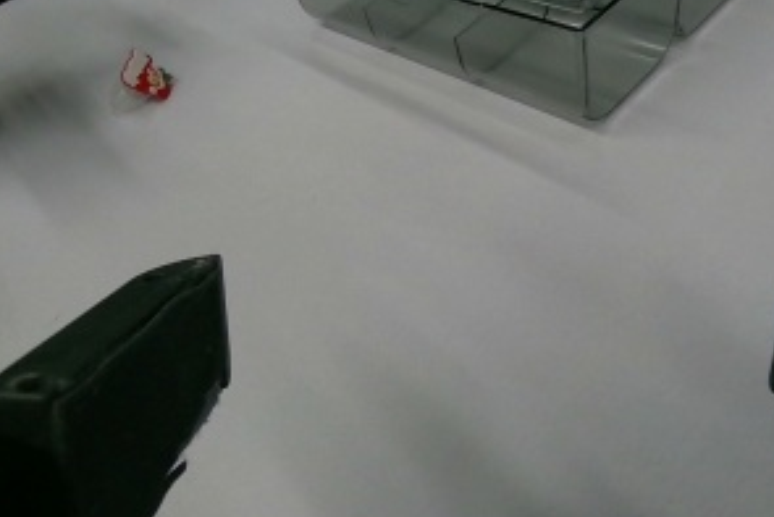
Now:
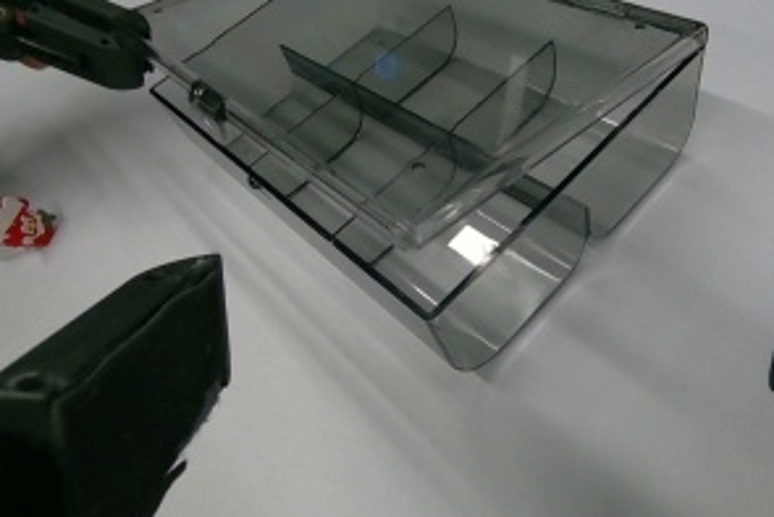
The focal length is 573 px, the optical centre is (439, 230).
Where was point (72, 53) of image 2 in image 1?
moved
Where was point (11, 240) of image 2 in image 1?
[141, 86]
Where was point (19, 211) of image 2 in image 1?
[146, 63]
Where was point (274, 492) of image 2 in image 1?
[426, 221]
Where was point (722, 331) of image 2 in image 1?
out of view
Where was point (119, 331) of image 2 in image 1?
on the gripper
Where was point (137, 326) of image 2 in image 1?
on the gripper
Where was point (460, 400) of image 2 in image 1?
[579, 148]
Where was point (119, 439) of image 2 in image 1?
on the gripper
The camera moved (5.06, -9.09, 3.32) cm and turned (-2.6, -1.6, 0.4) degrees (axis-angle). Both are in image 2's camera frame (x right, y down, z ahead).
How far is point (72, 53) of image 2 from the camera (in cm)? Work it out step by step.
In image 1: it moved, so can't triangulate
Estimated depth ~ 21.9 cm
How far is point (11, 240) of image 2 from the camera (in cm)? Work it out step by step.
In image 1: (141, 86)
Lens distortion: small
With the camera's turn undone = (141, 86) rotated by (2.6, 1.6, -0.4) degrees = (156, 62)
Parallax in y = 62 - 240 = -178 px
Pixels from centre = 62 - 230 = -168 px
Depth = (focal length * move down - pixels from centre * move ahead) / parallax = (573 * (-9.09) - (-168) * 3.32) / (-178) = (-5208.57 - (-557.76)) / (-178) = -4650.81 / (-178) = 26.1 cm
